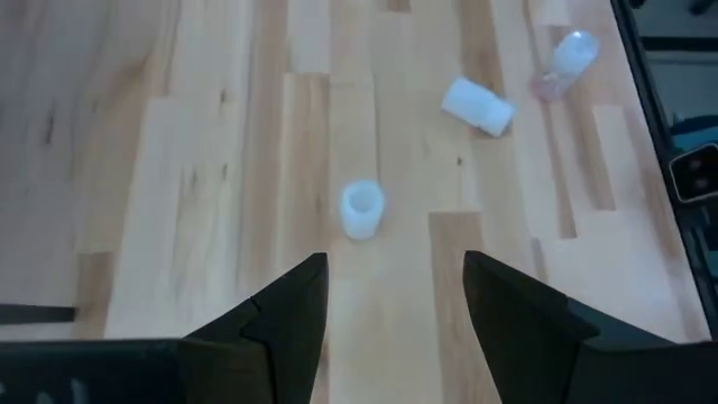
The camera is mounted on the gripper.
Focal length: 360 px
Give me the direct distance from point <515, 263> to point <396, 190>. Report lengths in inches.

4.8

Work out how far point <636, 229> is from point <655, 143>. Report lengths in inches.

3.9

distance from camera to point <636, 229> in inches?

13.0

